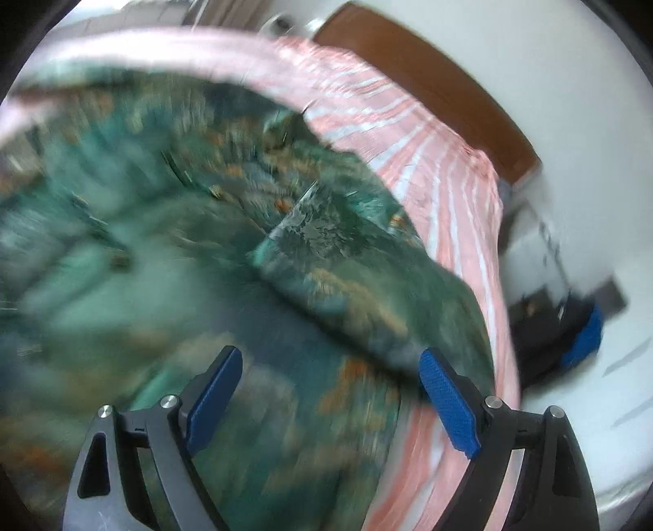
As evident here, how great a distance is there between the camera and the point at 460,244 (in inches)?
21.48

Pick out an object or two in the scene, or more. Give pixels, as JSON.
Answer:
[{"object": "wooden headboard", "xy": [429, 70]}]

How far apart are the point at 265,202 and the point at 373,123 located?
30.48 inches

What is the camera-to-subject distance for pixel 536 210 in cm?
144.8

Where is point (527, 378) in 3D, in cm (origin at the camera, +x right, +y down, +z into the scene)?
(140.8, 68.1, 126.8)

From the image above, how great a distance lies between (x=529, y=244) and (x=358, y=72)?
60.02 inches

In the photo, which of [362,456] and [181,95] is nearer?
[362,456]

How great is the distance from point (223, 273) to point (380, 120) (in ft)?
3.351

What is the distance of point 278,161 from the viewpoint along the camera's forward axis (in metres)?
0.265

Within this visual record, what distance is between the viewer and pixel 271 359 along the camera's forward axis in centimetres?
13.6

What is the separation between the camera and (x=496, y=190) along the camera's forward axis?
1.274 meters

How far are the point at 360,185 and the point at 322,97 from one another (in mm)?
544

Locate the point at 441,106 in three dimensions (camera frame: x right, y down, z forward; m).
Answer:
(0.751, -1.166, 1.253)

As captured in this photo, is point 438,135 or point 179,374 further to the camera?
point 438,135

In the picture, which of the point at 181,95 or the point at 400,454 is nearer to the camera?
the point at 400,454

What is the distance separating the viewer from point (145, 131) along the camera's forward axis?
0.169 m

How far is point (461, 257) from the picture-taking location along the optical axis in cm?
50.4

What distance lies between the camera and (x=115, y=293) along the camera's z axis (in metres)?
0.100
